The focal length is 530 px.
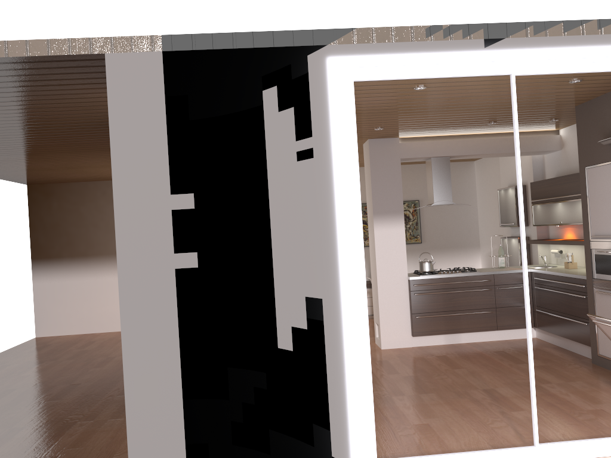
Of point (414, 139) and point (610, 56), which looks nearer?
point (610, 56)

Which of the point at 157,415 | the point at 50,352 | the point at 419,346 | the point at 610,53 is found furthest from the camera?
the point at 50,352

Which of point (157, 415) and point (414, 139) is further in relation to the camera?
point (414, 139)

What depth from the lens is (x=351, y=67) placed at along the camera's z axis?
130 inches

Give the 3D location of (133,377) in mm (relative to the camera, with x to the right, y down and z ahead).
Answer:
(-1036, 893, 3186)

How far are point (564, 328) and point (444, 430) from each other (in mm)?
2908

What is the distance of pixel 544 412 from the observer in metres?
4.20

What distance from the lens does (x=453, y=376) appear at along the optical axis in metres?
5.36

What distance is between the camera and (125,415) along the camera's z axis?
4773 millimetres

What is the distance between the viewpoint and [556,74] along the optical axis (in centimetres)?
429

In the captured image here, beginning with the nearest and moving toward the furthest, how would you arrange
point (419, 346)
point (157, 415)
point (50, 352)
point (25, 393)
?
point (157, 415) < point (25, 393) < point (419, 346) < point (50, 352)

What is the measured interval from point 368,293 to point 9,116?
624 centimetres

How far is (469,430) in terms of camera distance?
3942mm

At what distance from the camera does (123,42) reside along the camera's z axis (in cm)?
321

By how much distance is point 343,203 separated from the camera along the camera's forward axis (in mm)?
3281

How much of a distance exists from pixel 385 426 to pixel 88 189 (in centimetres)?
730

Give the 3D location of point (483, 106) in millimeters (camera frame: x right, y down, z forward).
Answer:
(1782, -1227, 5294)

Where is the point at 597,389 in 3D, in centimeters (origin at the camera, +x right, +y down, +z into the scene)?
(259, 142, 469)

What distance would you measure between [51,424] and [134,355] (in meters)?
2.11

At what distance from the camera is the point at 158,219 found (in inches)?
126

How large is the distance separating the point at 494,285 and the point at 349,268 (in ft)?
13.6

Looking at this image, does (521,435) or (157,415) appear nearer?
(157,415)

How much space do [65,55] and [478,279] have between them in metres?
5.39
